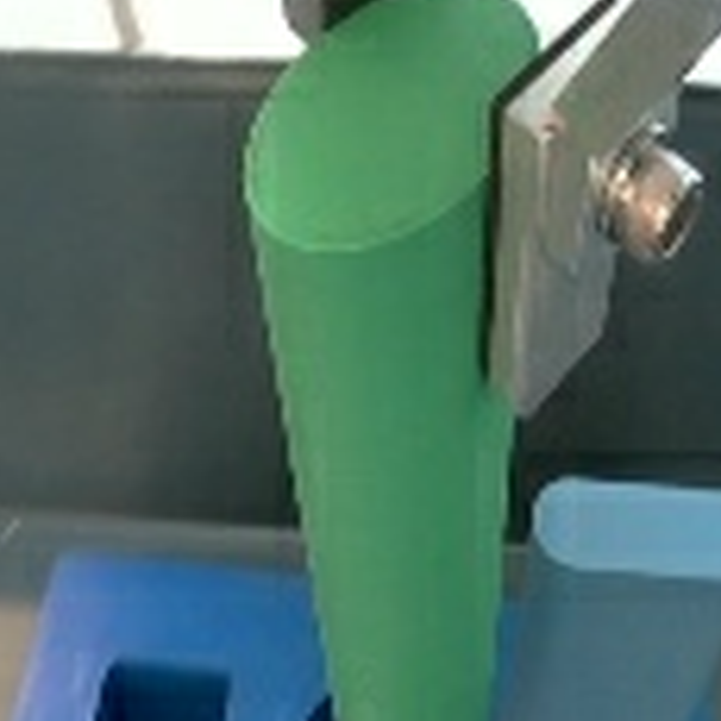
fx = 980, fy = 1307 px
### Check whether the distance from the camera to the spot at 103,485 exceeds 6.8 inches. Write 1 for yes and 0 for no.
1

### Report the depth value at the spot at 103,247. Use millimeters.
369

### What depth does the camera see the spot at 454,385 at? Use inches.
5.4

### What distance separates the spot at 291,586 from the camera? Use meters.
0.344

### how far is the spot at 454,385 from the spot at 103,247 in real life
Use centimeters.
25.7

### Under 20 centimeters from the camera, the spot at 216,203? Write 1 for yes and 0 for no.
0

